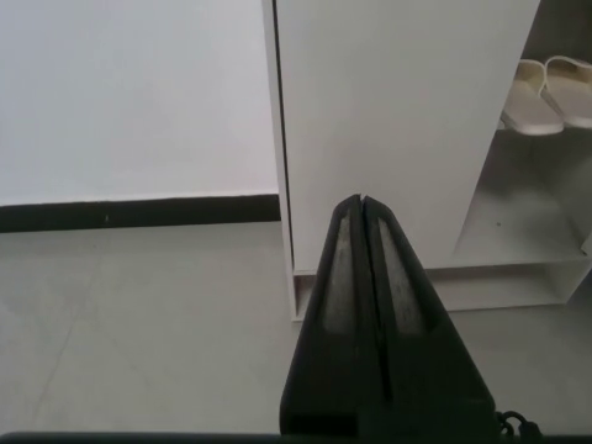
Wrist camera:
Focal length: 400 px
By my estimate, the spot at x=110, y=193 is 88.0cm from the camera.
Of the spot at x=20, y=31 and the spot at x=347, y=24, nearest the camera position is the spot at x=347, y=24.
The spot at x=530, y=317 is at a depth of 72.4cm.
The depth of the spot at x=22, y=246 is 92.0cm.
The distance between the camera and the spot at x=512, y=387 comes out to 63.9cm.
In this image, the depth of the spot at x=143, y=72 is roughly 70.7cm.
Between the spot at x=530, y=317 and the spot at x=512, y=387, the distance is 15.2cm.
